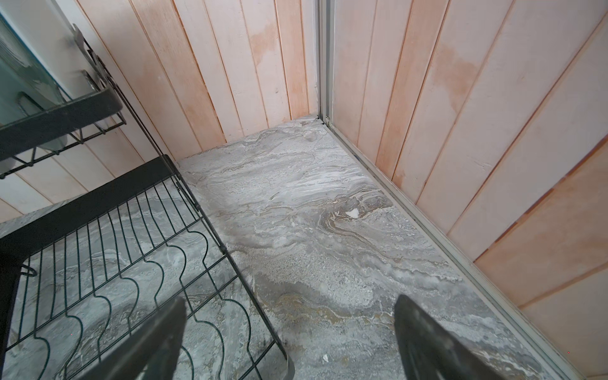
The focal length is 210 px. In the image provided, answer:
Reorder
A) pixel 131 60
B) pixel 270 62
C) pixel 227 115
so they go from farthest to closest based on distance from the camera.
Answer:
1. pixel 227 115
2. pixel 270 62
3. pixel 131 60

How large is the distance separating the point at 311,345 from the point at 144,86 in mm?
521

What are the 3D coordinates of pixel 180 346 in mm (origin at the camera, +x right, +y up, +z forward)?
(-42, -58, 81)

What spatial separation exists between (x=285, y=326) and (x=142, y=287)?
223 mm

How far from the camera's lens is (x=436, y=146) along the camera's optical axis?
32.0 centimetres

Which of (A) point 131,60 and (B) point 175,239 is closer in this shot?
(B) point 175,239

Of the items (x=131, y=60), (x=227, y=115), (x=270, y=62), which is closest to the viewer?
(x=131, y=60)

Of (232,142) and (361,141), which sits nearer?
(361,141)

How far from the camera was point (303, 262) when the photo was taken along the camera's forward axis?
1.021 feet

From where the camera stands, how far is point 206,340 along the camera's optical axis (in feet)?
0.86

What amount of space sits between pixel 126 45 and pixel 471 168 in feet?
1.96

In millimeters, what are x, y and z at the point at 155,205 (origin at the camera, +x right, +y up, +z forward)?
(-269, -35, 428)

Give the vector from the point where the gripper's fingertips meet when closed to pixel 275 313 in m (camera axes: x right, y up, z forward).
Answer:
(-0.016, -0.101, 0.177)

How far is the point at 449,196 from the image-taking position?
0.33m

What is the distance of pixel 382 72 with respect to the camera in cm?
37.5

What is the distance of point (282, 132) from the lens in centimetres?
53.8

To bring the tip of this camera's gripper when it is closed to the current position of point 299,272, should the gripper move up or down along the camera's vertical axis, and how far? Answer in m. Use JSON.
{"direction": "down", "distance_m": 0.064}

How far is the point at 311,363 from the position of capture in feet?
0.77

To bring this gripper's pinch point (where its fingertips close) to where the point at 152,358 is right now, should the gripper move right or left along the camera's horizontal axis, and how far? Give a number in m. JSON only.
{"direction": "left", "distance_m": 0.040}

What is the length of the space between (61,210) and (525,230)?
669 mm

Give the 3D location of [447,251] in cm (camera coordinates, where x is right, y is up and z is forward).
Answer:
(23.9, -9.2, 31.9)

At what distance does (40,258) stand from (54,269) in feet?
0.17

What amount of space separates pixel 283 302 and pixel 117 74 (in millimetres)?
492

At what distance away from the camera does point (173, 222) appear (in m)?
0.39

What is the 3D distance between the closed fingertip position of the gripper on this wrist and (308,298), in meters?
0.20

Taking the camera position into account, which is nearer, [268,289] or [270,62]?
[268,289]

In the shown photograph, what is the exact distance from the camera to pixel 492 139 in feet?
0.83
